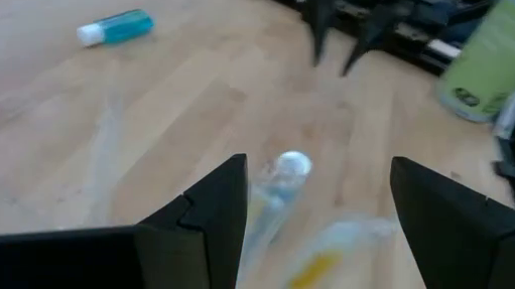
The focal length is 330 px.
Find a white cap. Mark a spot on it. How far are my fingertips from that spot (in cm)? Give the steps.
Where the fingertips would meet: pixel (327, 168), depth ≈ 11.0 cm
White cap: pixel (91, 31), depth ≈ 37.8 cm
Forward = object depth − fingertip depth = 37.8 − 11.0 = 26.8 cm
Right of the fingertips ≈ -25.0 cm
Down from the fingertips ≈ -11.2 cm
Distance = √(forward² + right² + down²) = √(26.8² + (-25.0)² + (-11.2)²) = 38.3 cm
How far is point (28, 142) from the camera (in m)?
0.28
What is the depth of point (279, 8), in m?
0.62
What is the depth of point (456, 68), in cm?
53.7
